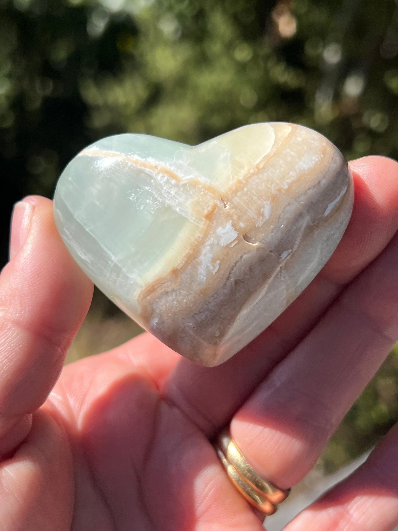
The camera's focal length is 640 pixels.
Check the length of the gold ring at 248,476. I need it in mm. A rough figure will do. Don't use digits.
twenty-one millimetres
Does the polished calcite heart at 205,229 stretch wider than 40 millimetres?
yes
